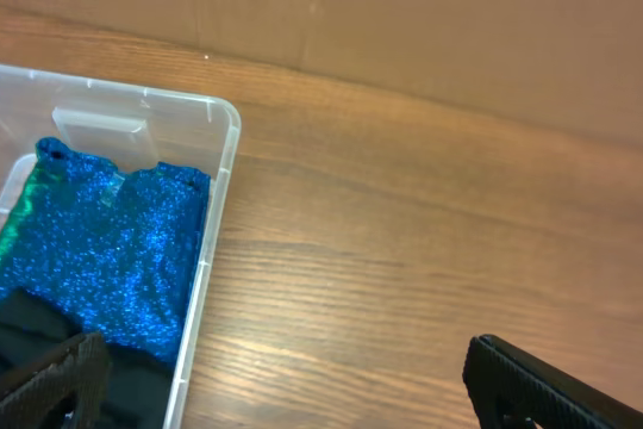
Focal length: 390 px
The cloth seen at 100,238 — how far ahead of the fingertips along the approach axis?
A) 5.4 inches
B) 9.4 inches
B) 9.4 inches
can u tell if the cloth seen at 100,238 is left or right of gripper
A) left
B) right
A) left
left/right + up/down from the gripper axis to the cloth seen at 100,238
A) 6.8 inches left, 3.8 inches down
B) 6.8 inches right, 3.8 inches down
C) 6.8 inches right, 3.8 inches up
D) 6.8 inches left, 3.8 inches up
A) 6.8 inches left, 3.8 inches down
